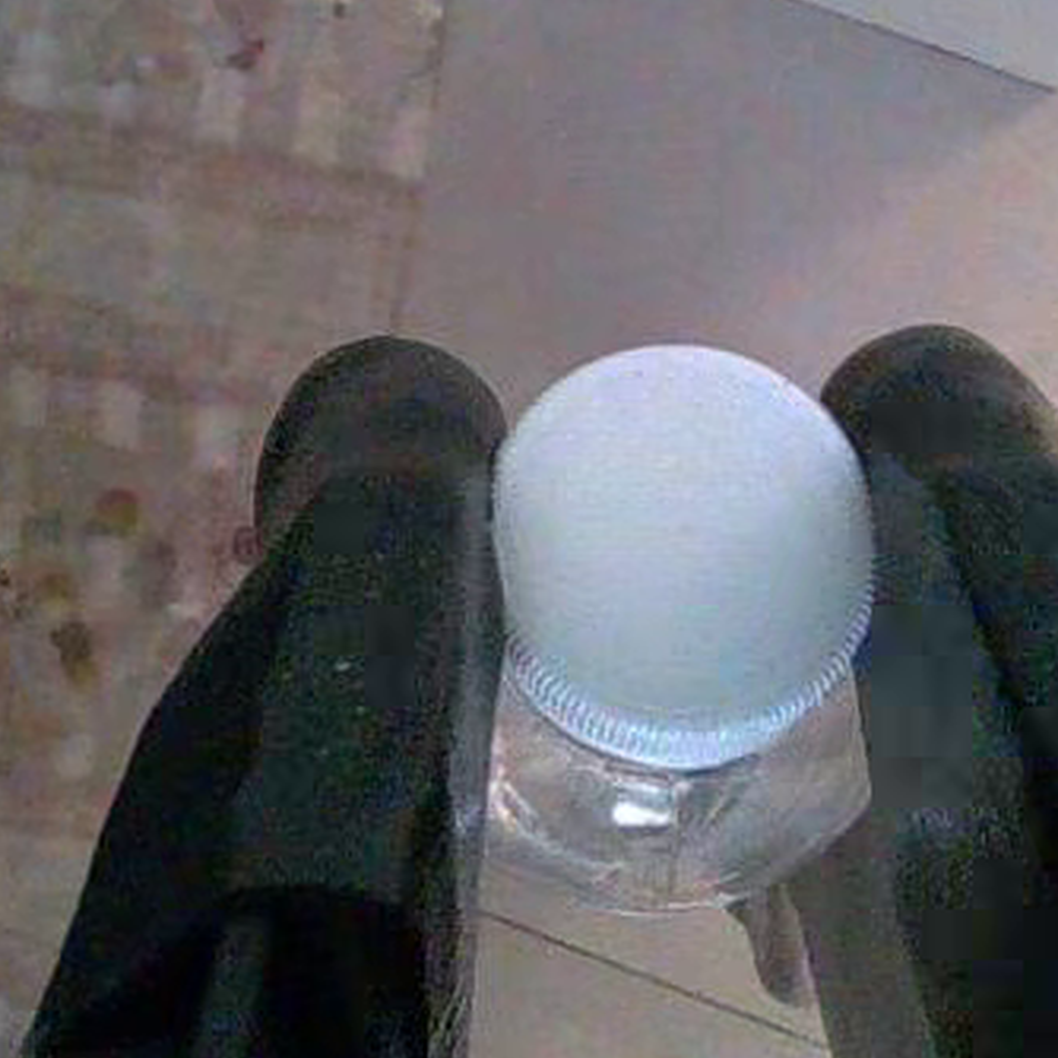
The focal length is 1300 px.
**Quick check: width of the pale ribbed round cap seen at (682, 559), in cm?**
2.4

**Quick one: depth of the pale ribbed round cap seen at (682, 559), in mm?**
83

